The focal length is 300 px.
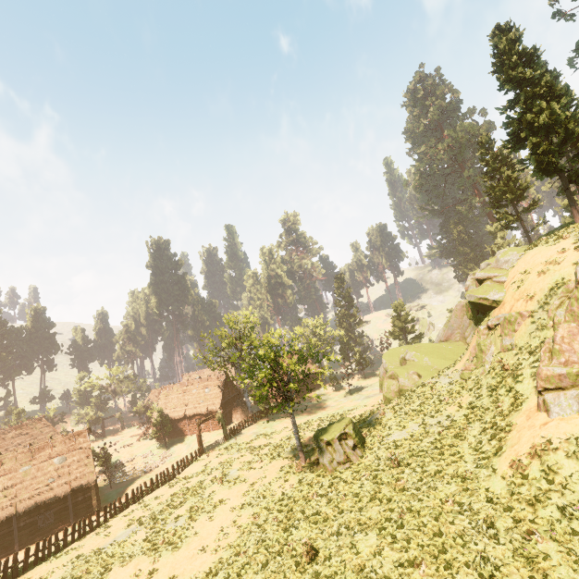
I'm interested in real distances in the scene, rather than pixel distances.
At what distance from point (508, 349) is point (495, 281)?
21.3 feet

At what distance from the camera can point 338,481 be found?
18106mm

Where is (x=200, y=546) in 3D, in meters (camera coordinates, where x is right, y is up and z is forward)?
(-5.38, -15.45, 17.78)

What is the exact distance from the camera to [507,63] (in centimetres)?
2240

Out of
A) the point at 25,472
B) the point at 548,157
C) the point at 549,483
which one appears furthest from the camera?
the point at 25,472

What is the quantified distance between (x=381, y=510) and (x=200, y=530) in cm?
1286

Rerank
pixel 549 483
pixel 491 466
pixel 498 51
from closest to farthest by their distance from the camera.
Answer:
pixel 549 483
pixel 491 466
pixel 498 51

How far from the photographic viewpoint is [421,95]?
239 ft

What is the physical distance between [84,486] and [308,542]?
2867 centimetres

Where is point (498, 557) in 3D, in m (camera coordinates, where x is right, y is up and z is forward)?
(6.44, -8.26, 9.20)

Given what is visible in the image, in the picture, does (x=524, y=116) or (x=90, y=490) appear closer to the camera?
(x=524, y=116)

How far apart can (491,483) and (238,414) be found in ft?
129

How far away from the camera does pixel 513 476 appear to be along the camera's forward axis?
11395mm

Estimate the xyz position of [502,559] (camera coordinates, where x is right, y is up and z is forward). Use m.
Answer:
(6.48, -8.21, 9.09)

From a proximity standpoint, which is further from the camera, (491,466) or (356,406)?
(356,406)

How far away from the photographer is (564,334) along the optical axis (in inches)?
545

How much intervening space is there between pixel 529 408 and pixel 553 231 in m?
17.4

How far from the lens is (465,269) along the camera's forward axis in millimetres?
67405

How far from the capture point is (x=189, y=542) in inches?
728

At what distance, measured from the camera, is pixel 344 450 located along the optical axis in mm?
19595

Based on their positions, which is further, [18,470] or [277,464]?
[18,470]

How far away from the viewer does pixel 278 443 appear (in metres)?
31.0

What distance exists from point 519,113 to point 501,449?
75.2 feet
